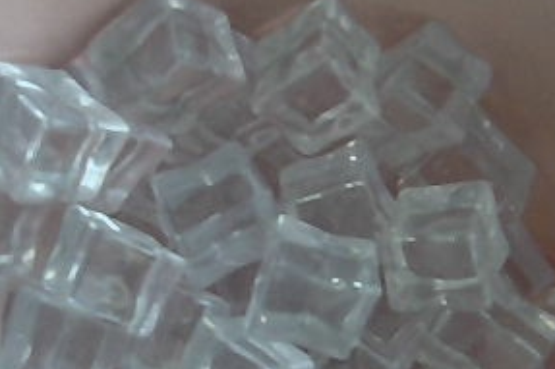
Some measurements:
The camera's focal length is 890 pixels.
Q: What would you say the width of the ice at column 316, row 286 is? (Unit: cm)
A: My estimate is 3 cm.
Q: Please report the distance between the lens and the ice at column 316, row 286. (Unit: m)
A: It's 0.20 m away.
